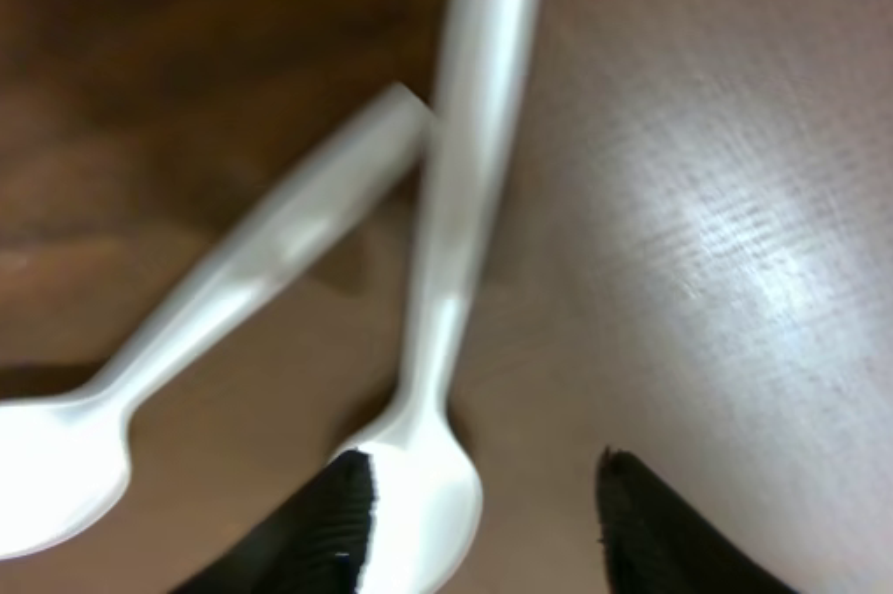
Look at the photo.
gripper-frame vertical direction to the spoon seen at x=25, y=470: Down.
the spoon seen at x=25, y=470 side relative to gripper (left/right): Left.
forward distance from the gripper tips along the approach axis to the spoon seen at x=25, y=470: 33mm.
